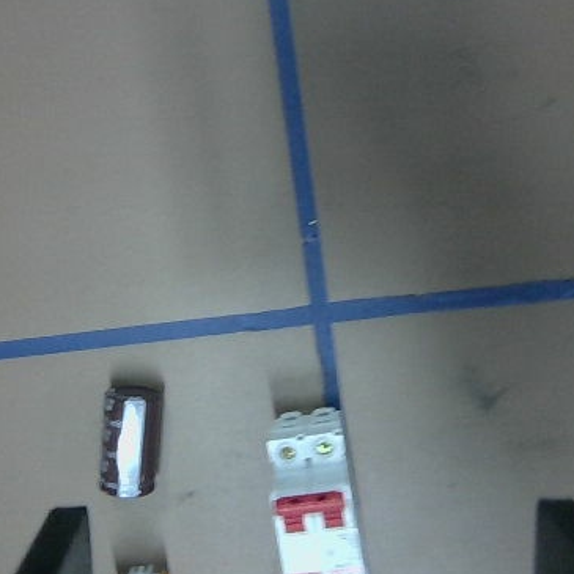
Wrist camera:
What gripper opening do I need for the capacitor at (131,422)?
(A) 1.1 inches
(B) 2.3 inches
(A)

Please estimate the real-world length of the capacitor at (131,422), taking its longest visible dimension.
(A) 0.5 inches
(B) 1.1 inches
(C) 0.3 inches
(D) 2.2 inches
(D)

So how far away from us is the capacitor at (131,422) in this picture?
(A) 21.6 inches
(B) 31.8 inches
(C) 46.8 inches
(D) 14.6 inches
(D)

